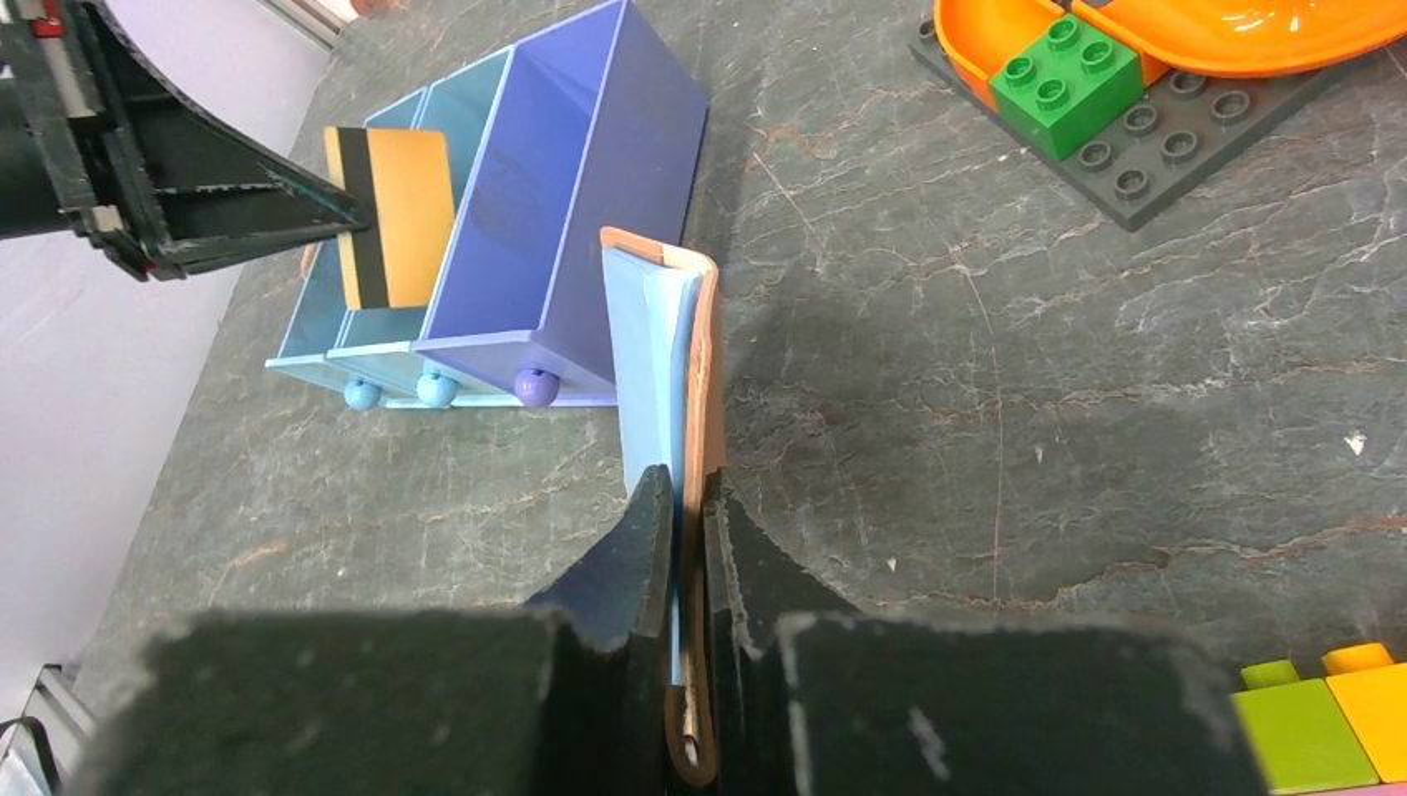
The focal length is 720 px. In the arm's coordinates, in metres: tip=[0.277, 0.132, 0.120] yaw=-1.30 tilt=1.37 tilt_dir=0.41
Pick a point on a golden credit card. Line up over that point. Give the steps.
Golden credit card: pixel (407, 199)
Spot straight below the gripper: (890, 570)
Gap right in the picture ≈ -0.183 m
Gap up in the picture ≈ 0.183 m
Picture right, in the arm's axes = (cos(yaw), sin(yaw)) = (cos(-1.30), sin(-1.30)) = (0.267, -0.964)
Picture up, in the arm's axes = (-sin(yaw), cos(yaw)) = (0.964, 0.267)
Move = gap right × picture right + gap up × picture up = -0.183 × (0.267, -0.964) + 0.183 × (0.964, 0.267) = (0.128, 0.225) m
Goal = tip + move = (0.277, 0.132) + (0.128, 0.225) = (0.405, 0.357) m
Length of the move = √(0.128² + 0.225²) = 0.259 m
Lined up before the move (within 0.02 m)? 0.259 ≥ 0.02, so no
